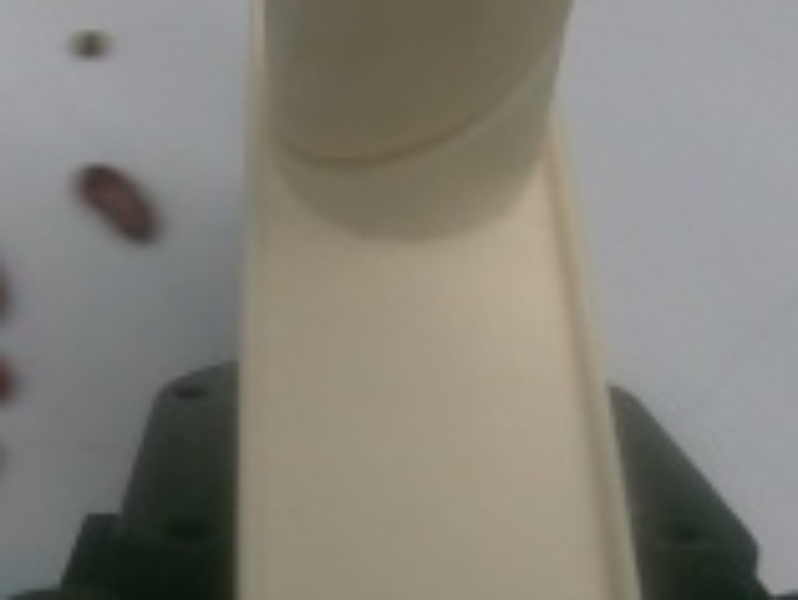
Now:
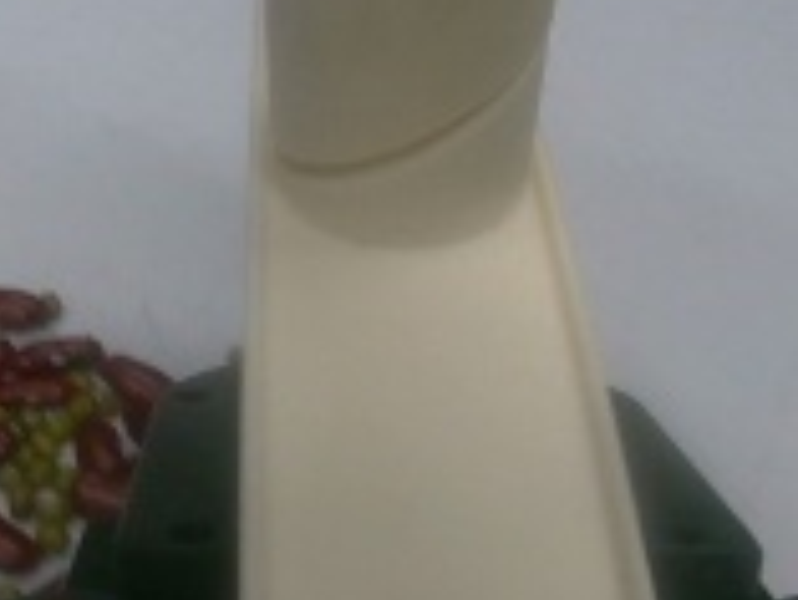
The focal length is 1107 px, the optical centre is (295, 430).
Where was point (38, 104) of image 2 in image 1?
out of view
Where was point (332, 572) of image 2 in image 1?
moved
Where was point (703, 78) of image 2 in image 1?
[615, 169]
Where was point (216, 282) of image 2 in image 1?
out of view
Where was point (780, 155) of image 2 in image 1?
[658, 299]
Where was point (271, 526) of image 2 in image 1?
moved
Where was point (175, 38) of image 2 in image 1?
out of view
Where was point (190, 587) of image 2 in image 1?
on the gripper
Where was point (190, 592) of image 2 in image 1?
on the gripper
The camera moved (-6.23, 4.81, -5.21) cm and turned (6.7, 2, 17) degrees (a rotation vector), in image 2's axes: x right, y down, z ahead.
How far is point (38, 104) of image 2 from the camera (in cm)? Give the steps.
In image 1: out of view, so can't triangulate
Estimated depth ≈ 23.8 cm
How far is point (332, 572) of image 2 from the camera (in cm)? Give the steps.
In image 1: it moved, so can't triangulate
Estimated depth ≈ 8.0 cm
